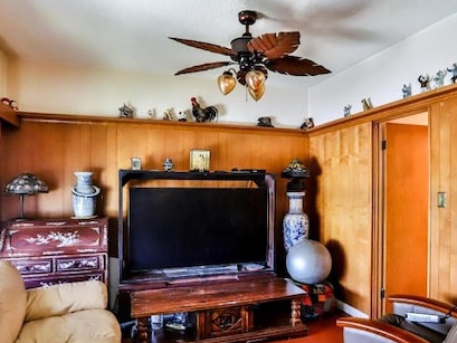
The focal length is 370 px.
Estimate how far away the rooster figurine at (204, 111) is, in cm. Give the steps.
Edges: (191, 110), (218, 110)
Actual size ≈ 30.7 cm
Size in pixels = 218 − 191 = 27 px
Depth = focal length × actual size ÷ size in pixels = 370 × 30.7 ÷ 27 = 420.7 cm
